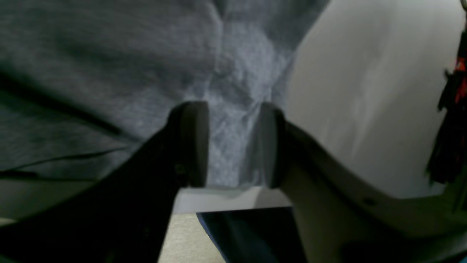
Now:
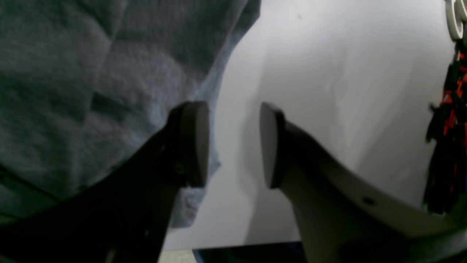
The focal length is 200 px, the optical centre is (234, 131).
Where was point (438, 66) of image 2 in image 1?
[459, 28]
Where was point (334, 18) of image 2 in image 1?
out of view
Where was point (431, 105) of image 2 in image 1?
[446, 71]
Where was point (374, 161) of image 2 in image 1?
[384, 129]
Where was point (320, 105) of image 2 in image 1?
[334, 66]
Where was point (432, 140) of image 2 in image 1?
[443, 108]
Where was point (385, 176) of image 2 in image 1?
[392, 144]
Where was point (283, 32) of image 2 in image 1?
out of view
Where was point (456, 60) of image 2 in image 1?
out of view
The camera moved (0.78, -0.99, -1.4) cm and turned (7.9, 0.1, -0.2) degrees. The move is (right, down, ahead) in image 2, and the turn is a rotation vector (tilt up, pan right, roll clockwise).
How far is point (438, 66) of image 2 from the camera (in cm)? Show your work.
In image 1: (459, 28)
Lens distortion: too large to triangulate
Depth by eye ≈ 47.8 cm
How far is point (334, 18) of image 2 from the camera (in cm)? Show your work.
In image 1: out of view, so can't triangulate
Depth by eye ≈ 26.2 cm
